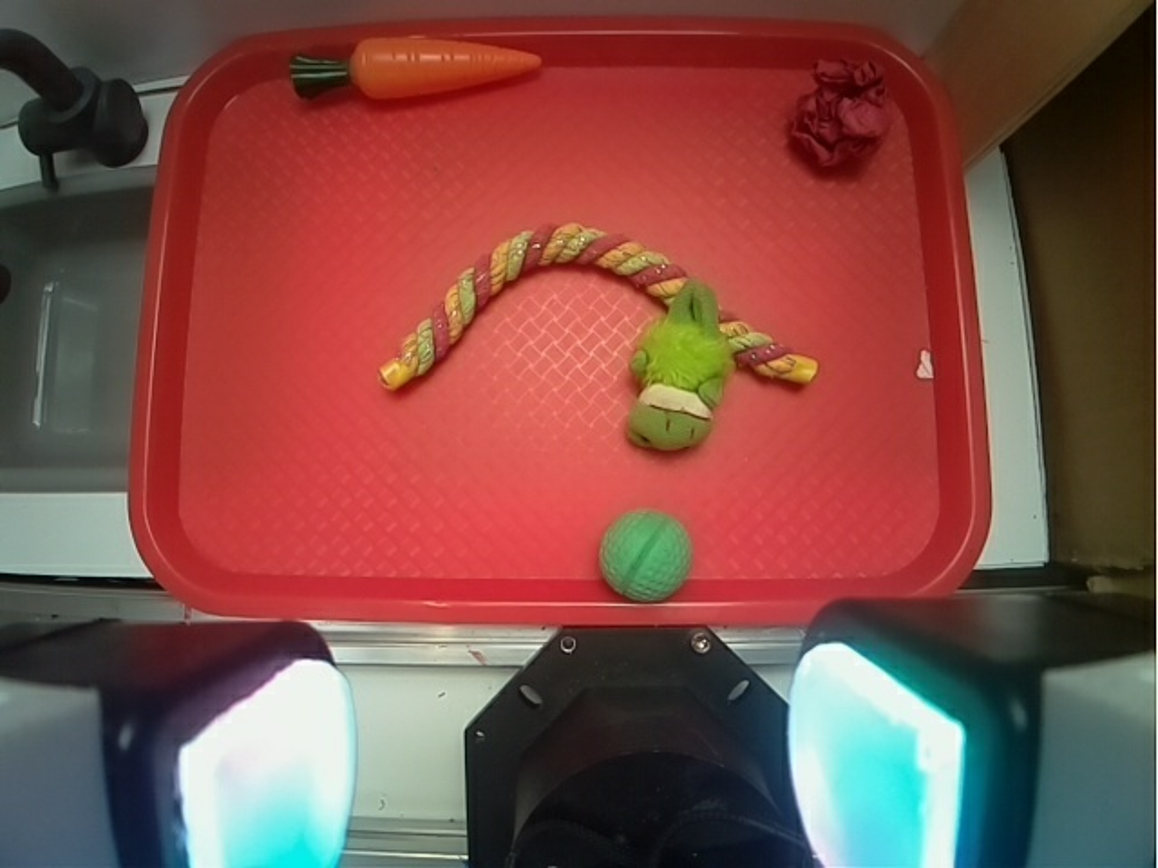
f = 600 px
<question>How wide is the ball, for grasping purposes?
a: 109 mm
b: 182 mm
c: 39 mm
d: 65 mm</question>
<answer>c</answer>
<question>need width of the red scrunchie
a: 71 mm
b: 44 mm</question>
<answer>b</answer>
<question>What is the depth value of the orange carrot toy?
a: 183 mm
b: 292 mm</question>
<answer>b</answer>
